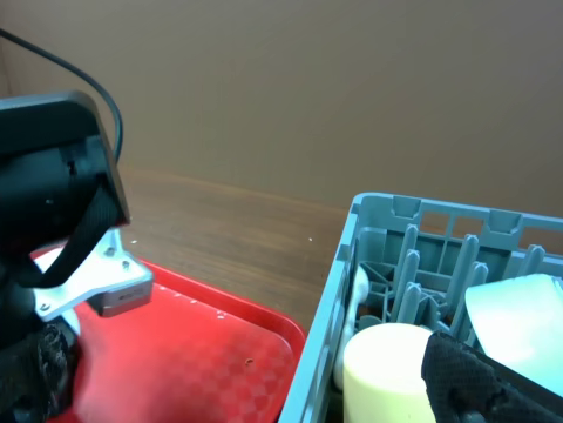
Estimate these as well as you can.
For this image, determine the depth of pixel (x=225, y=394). It's roughly 29.9 cm from the lens.
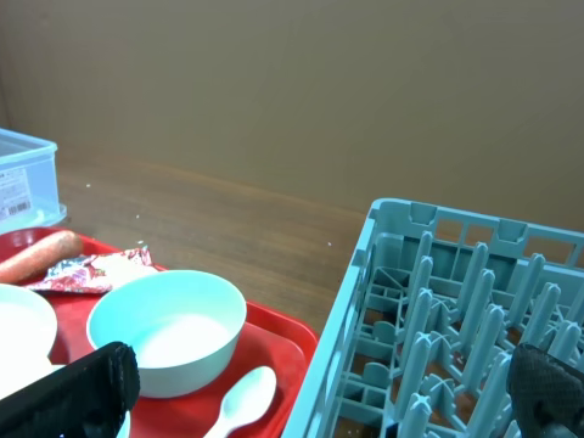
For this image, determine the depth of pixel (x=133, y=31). It's roughly 69.7 cm from the lens.
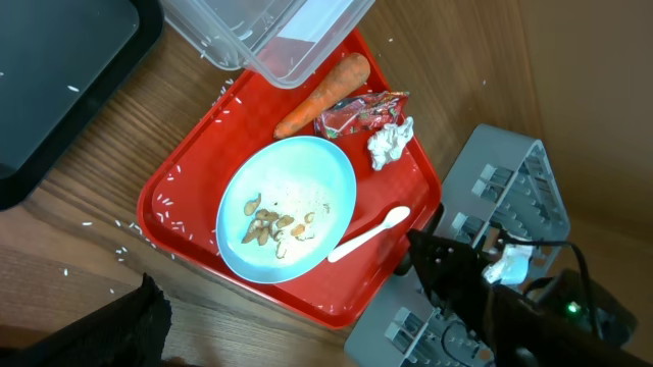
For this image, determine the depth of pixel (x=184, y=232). It's roughly 33.2 cm from the lens.
